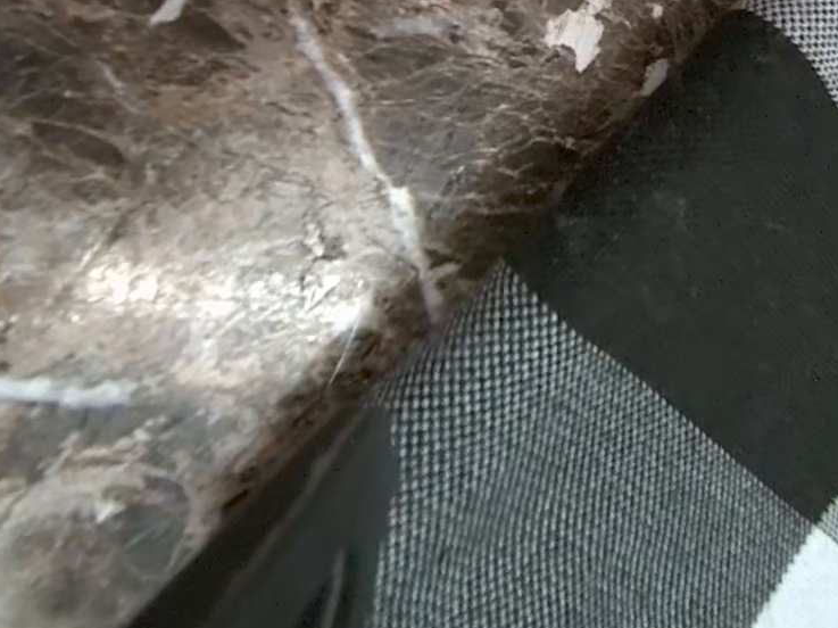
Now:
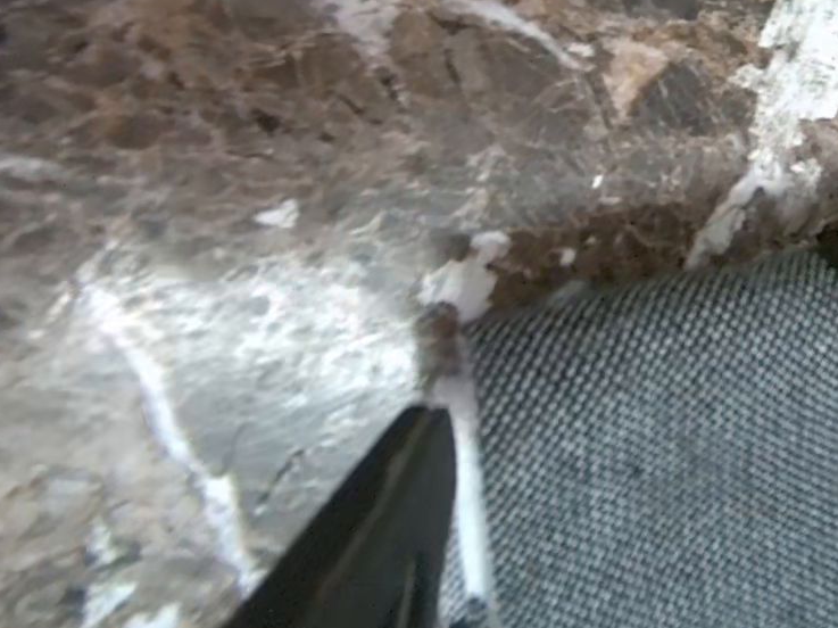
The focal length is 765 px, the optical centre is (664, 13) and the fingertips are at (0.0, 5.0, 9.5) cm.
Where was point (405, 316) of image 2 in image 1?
[535, 56]
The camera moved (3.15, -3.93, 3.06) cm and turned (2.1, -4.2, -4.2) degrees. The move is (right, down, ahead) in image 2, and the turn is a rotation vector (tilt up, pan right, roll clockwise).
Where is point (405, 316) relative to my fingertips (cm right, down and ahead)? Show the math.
Match in image 1: (535, 56)
Lens distortion: small
Without the rotation = (535, 56) rotated by (-2.1, 4.2, 4.2) degrees = (588, 76)
Parallax in y = 76 − 316 = -240 px
Pixels from centre = 76 − 13 = 63 px
Depth = (focal length × move down − pixels from centre × move ahead) ÷ parallax = (765 × (-3.93) − 63 × 3.06) ÷ (-240) = (-3006.45 − 192.78) ÷ (-240) = -3199.23 ÷ (-240) = 13.3 cm
Right of the camera ≈ -4.5 cm
Down from the camera ≈ 4.9 cm
From the fingertips = (right, down, depth) − fingertips = (-4.5, 4.9, 13.3) − (0.0, 5.0, 9.5) = (-4.5, -0.1, 3.8) cm
Between the fingers? no
